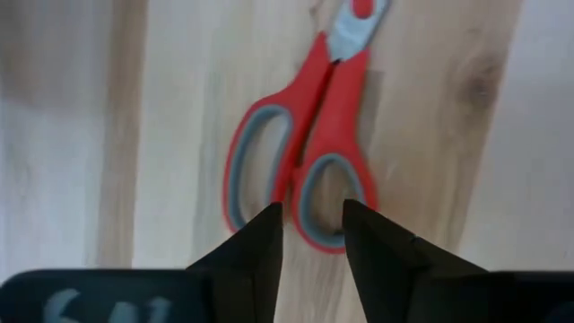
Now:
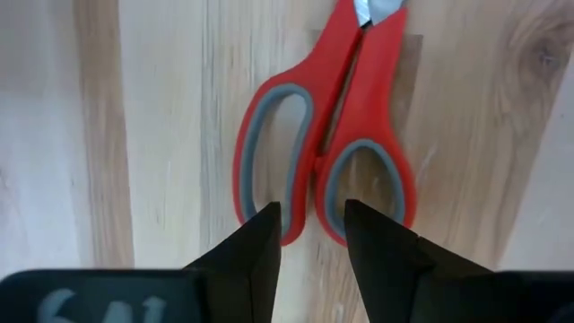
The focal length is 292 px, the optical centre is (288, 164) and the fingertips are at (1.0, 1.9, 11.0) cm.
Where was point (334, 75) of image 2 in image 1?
[309, 100]
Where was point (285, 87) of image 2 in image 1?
[271, 107]
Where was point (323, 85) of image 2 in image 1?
[301, 107]
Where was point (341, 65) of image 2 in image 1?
[314, 91]
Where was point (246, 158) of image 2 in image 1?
[235, 167]
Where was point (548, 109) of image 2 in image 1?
[484, 135]
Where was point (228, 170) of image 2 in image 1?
[220, 178]
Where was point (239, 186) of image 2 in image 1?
[227, 193]
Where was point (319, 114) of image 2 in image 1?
[297, 130]
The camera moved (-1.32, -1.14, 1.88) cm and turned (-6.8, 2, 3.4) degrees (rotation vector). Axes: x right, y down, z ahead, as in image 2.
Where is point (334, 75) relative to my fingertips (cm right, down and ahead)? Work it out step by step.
In image 1: (309, 100)
Lens distortion: small
Corrected for the turn = (309, 100) rotated by (6.8, -2, -3.4) degrees = (294, 62)
Disparity in x = 294 - 334 = -40 px
Pixels from centre = 294 - 288 = 6 px
Depth = (focal length × move right - pixels from centre × move ahead) / disparity = (292 × (-1.32) - 6 × 1.88) / (-40) = (-385.44 - 11.28) / (-40) = -396.72 / (-40) = 9.9 cm
Right of the camera = (x - centre x) × depth / focal length = (334 - 288) × 9.9 / 292 = 1.6 cm
Down from the camera = (y - centre y) × depth / focal length = (75 - 164) × 9.9 / 292 = -3.0 cm
From the fingertips = (right, down, depth) - fingertips = (1.6, -3.0, 9.9) - (1.0, 1.9, 11.0) = (0.6, -4.9, -1.1) cm
Between the fingers? no
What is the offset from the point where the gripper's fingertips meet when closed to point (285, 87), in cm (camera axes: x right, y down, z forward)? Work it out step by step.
In image 1: (271, 107)
Lens distortion: small
Corrected for the turn = (271, 107) rotated by (6.8, -2, -3.4) degrees = (256, 71)
Disparity in x = 256 - 285 = -29 px
Pixels from centre = 256 - 288 = -32 px
Depth = (focal length × move right - pixels from centre × move ahead) / disparity = (292 × (-1.32) - (-32) × 1.88) / (-29) = (-385.44 - (-60.16)) / (-29) = -325.28 / (-29) = 11.2 cm
Right of the camera = (x - centre x) × depth / focal length = (285 - 288) × 11.2 / 292 = -0.1 cm
Down from the camera = (y - centre y) × depth / focal length = (87 - 164) × 11.2 / 292 = -3.0 cm
From the fingertips = (right, down, depth) - fingertips = (-0.1, -3.0, 11.2) - (1.0, 1.9, 11.0) = (-1.1, -4.9, 0.2) cm
Between the fingers? no
